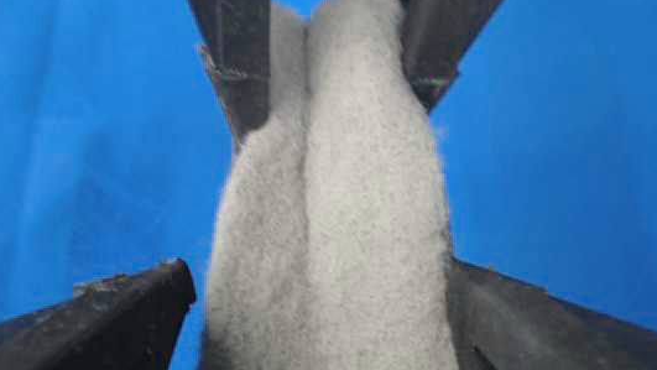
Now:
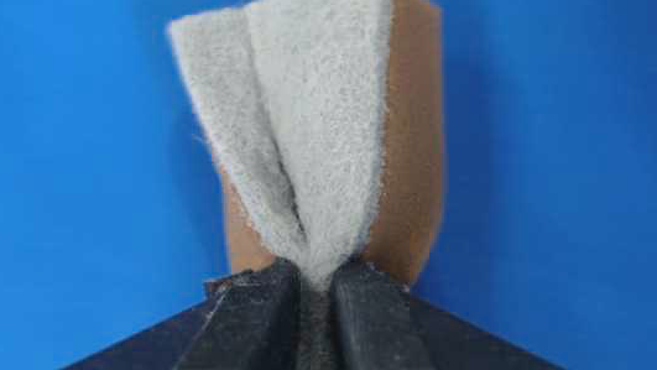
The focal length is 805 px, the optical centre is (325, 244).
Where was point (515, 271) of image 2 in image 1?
out of view
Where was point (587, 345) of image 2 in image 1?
out of view
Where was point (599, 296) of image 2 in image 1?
out of view
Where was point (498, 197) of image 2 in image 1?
out of view
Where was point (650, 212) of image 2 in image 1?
out of view
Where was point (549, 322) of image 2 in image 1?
out of view
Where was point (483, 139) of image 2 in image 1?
out of view
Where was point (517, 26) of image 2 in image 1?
out of view
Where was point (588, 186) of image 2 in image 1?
out of view
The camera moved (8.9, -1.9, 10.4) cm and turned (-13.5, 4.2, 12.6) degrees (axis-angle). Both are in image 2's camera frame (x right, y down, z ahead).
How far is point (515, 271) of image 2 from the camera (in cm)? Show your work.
Same point in image 1: out of view, so can't triangulate
Depth by eye ≈ 20.0 cm
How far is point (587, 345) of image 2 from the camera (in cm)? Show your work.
Same point in image 1: out of view, so can't triangulate
Depth by eye ≈ 19.7 cm
